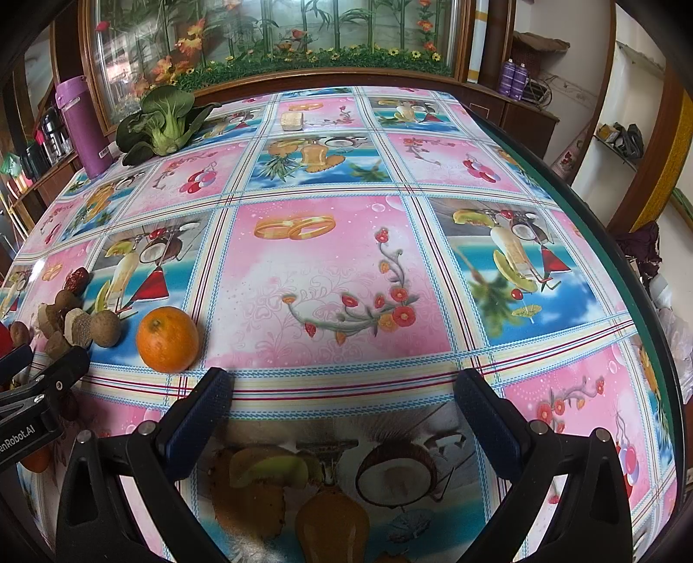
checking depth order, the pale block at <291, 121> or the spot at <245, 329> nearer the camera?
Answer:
Closer: the spot at <245, 329>
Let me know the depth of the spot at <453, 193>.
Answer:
I'd say 20.1 centimetres.
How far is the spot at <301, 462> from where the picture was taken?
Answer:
About 9.1 centimetres.
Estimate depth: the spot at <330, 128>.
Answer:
28.7 centimetres or so.
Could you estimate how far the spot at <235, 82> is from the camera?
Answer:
Its depth is about 79.3 centimetres.
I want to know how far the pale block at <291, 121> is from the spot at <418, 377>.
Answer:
Roughly 31.0 centimetres in a straight line.
